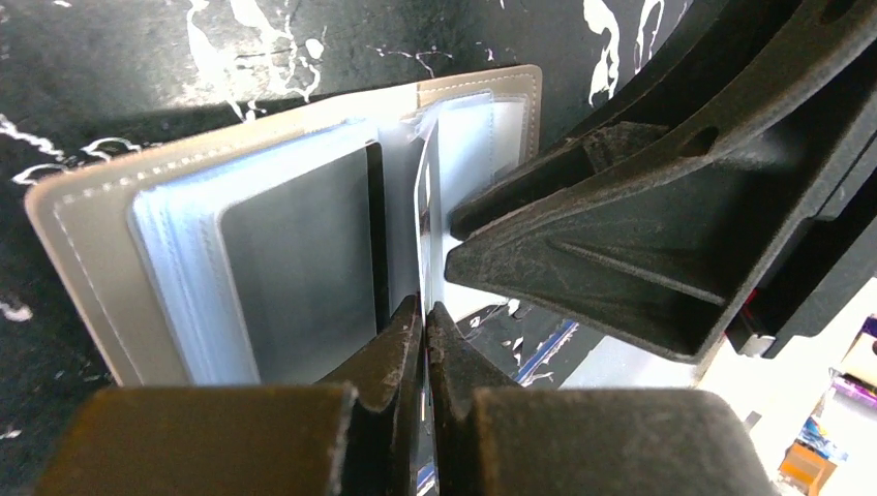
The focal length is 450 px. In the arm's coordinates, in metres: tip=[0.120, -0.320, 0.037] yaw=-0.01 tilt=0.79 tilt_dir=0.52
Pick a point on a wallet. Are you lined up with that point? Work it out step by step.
Wallet: at (245, 242)
Going straight down, the gripper lands at: (388, 281)
Offset right in the image: about -0.045 m
Offset up in the image: about 0.032 m
Image right, in the arm's axes = (cos(yaw), sin(yaw)) = (cos(-0.01), sin(-0.01)) = (1.000, -0.010)
Image up, in the arm's axes = (-sin(yaw), cos(yaw)) = (0.010, 1.000)
Move = offset right * image right + offset up * image up = -0.045 * (1.000, -0.010) + 0.032 * (0.010, 1.000) = (-0.045, 0.032) m
New position = tip + move = (0.120, -0.320) + (-0.045, 0.032) = (0.075, -0.288) m
Length of the move = sqrt((-0.045)^2 + 0.032^2) = 0.055 m
Lined up (within 0.02 m)? 0.055 >= 0.02, so no
